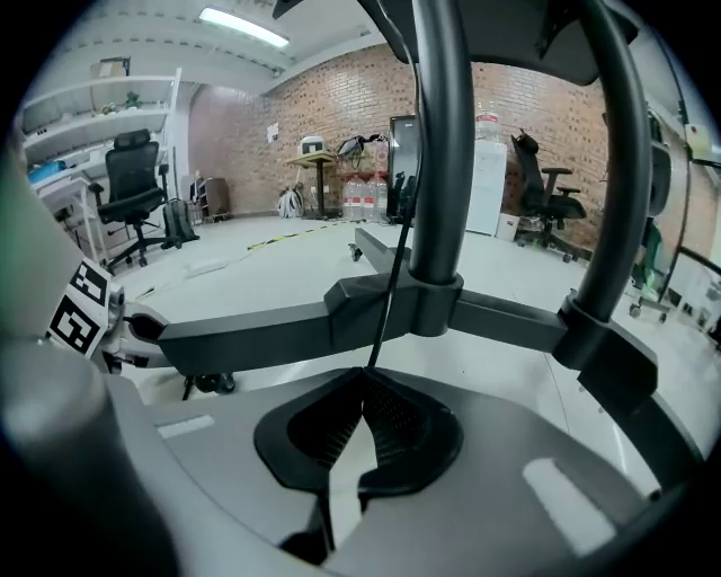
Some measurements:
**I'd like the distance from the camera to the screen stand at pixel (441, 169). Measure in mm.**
Roughly 116 millimetres

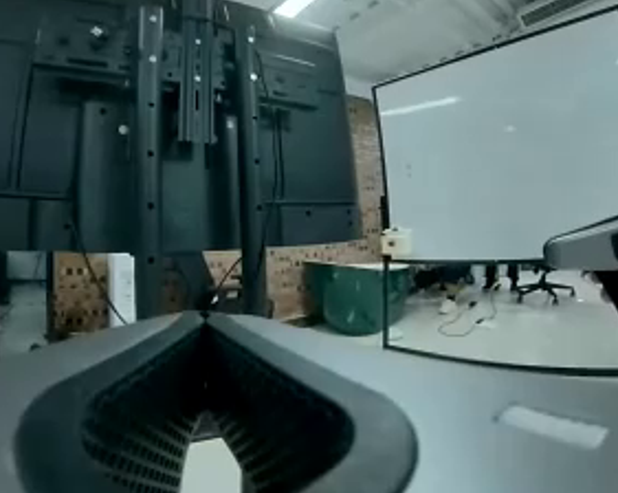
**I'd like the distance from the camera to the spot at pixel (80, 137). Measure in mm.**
Roughly 506 millimetres

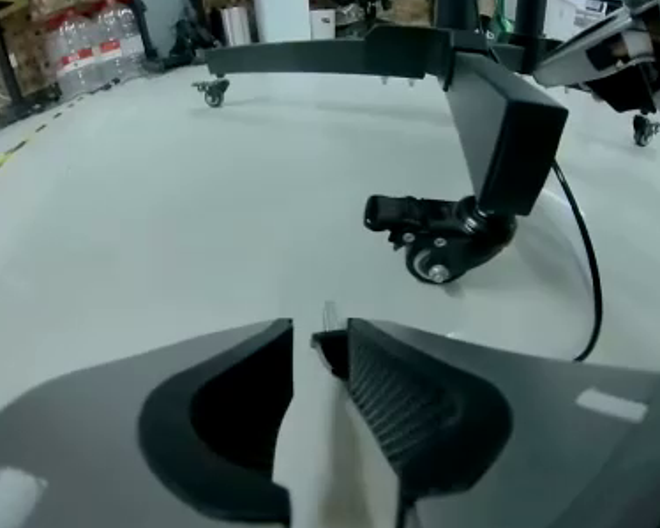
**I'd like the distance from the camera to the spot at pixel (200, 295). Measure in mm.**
Roughly 172 millimetres

